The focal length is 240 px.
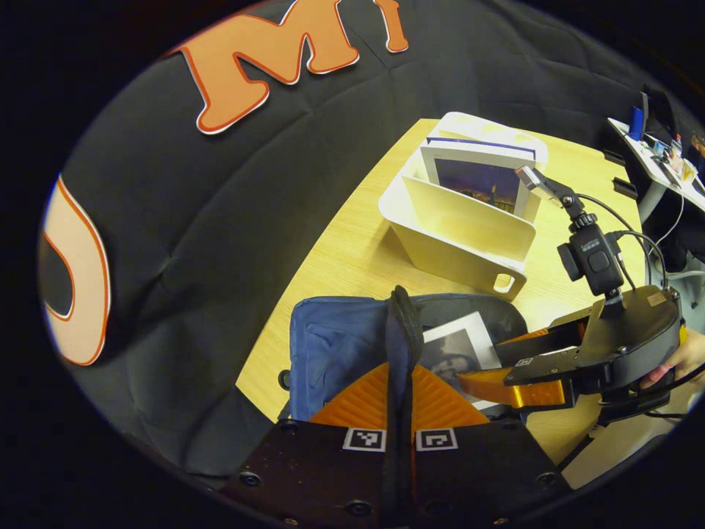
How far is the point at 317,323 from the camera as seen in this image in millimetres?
401

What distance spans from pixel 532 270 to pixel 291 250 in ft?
1.601

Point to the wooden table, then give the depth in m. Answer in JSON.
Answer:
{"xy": [333, 264], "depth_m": 0.513}

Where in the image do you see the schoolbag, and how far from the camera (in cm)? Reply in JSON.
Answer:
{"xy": [333, 346], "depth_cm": 38.1}

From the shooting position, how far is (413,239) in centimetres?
31.9

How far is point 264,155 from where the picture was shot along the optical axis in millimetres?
320

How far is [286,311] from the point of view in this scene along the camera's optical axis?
0.515m

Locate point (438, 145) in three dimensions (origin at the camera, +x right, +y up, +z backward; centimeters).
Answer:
(10.3, 17.4, -25.0)

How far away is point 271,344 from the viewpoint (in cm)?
50.1

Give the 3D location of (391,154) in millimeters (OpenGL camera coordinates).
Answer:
(98, 356, -597)

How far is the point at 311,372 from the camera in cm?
37.0

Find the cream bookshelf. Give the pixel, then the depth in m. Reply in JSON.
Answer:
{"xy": [460, 234], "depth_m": 0.374}

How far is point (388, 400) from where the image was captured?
9.3 cm

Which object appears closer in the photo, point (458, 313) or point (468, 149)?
point (468, 149)

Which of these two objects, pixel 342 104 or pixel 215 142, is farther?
pixel 342 104

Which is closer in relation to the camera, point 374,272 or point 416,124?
point 374,272

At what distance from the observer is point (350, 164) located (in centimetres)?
51.0

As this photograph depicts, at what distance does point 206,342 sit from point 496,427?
48.6 centimetres

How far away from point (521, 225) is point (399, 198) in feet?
0.599

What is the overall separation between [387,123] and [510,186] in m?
0.435
